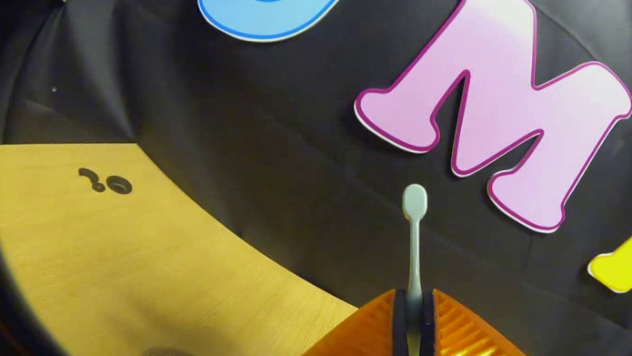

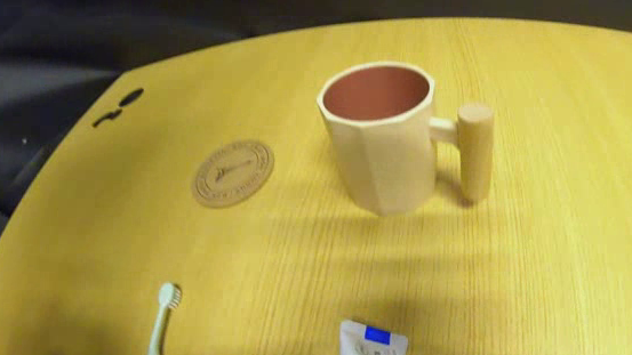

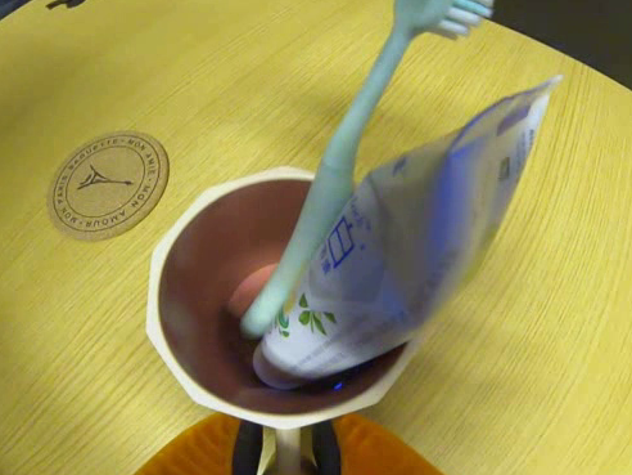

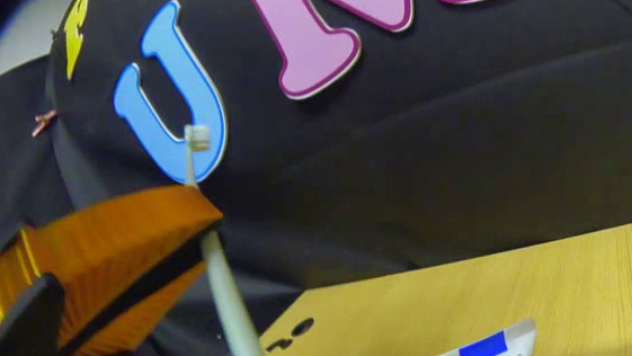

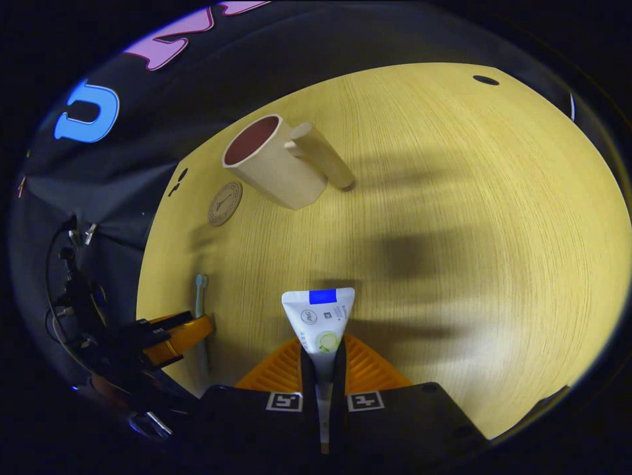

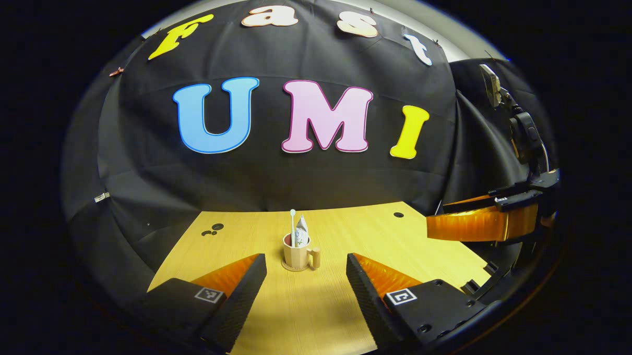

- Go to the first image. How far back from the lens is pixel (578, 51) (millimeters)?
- Approximately 248 millimetres.
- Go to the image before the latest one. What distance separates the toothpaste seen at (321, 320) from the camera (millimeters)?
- Approximately 112 millimetres.
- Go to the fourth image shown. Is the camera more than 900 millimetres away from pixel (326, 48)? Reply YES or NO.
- NO.
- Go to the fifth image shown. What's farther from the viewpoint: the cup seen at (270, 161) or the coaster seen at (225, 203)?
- The coaster.
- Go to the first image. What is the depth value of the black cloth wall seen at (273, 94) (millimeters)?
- Approximately 402 millimetres.
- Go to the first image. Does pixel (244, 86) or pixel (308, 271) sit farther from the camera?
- Pixel (308, 271).
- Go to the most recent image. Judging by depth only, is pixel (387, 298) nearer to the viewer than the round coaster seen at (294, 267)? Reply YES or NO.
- YES.
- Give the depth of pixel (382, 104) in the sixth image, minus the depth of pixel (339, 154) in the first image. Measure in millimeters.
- 216 millimetres.
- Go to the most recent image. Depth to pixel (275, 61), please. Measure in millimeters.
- Approximately 458 millimetres.
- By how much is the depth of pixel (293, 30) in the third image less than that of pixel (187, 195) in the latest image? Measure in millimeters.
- 245 millimetres.
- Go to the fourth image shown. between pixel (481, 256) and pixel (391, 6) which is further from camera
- Pixel (481, 256).
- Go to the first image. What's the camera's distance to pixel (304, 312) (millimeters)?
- Approximately 421 millimetres.
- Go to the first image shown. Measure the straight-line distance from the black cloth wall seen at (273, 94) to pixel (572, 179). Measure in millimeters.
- Approximately 459 millimetres.
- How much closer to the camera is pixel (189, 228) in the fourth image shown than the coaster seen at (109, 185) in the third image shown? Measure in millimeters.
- 115 millimetres.
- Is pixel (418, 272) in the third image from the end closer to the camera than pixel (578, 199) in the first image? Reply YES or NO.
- NO.
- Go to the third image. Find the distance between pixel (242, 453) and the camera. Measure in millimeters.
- Approximately 98 millimetres.
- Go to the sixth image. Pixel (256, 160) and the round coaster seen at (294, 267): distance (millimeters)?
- Approximately 448 millimetres.
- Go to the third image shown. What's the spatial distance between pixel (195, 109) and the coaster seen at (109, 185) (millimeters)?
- Approximately 94 millimetres.
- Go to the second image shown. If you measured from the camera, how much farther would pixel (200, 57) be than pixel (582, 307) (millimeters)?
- Approximately 494 millimetres.
